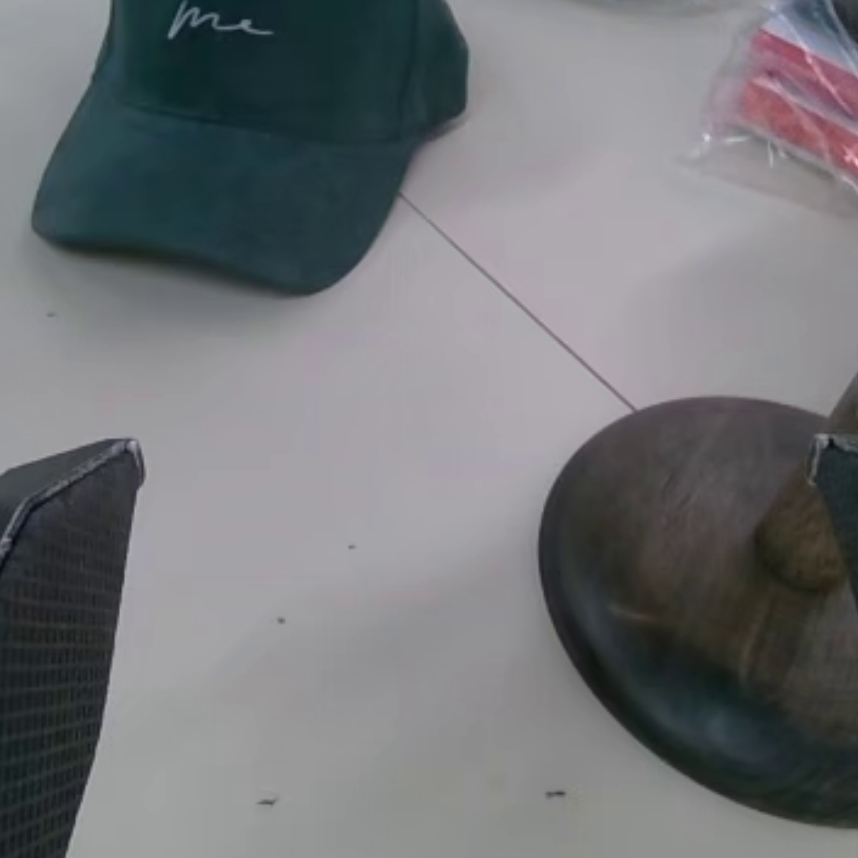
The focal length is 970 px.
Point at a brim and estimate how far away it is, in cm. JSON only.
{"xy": [281, 213], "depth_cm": 41.4}
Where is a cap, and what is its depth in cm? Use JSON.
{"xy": [281, 67], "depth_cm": 42.2}
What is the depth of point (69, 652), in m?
0.080
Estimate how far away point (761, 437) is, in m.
0.347
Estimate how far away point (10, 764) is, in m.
0.068
